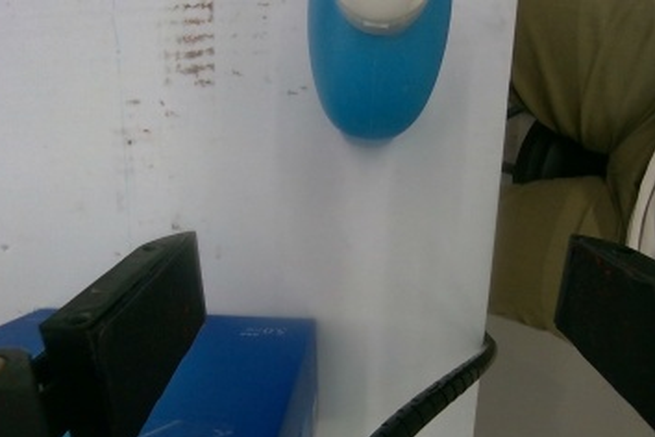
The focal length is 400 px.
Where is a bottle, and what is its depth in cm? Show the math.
Position in the image: (378, 71)
Opposite edges: (313, 70), (439, 70)
Apparent size = 439 − 313 = 126 px
Physical size ≈ 4.8 cm
Depth = focal length × physical size ÷ apparent size = 400 × 4.8 ÷ 126 = 15.2 cm
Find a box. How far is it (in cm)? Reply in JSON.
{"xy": [232, 380], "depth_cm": 24.6}
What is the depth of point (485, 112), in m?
0.303
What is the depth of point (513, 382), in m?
0.976
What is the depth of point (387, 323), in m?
0.333
